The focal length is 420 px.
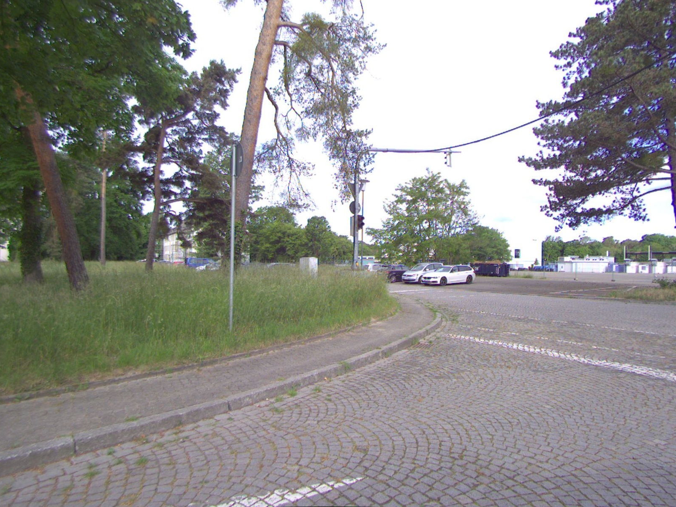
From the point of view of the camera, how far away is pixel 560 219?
92.2 ft

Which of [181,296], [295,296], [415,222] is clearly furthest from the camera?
[415,222]

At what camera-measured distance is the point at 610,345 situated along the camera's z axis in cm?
794

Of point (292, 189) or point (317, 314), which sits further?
point (292, 189)

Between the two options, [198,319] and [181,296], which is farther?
[181,296]

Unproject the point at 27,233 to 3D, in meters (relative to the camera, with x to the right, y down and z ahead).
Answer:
(-11.41, -0.71, 15.03)

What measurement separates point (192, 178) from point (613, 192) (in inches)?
1097

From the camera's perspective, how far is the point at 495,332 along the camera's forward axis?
939cm

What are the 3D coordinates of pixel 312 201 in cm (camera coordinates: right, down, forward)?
(-93, -182, 1512)

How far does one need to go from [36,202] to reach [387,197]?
3242cm

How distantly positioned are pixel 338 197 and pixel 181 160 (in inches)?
663

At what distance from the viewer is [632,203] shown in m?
28.6

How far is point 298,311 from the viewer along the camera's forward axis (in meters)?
8.68

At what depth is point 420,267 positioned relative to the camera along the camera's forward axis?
3266cm

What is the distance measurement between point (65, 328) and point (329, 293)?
5.65 m

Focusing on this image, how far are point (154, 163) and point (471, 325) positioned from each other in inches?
924

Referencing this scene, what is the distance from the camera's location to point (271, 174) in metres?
15.5

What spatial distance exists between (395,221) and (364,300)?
29213 millimetres

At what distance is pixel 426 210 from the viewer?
131 feet

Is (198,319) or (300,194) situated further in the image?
(300,194)

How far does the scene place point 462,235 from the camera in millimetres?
43565

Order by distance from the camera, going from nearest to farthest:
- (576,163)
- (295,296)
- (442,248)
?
(295,296) → (576,163) → (442,248)

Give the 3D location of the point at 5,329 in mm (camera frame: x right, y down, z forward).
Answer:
(-3999, 876, 4912)
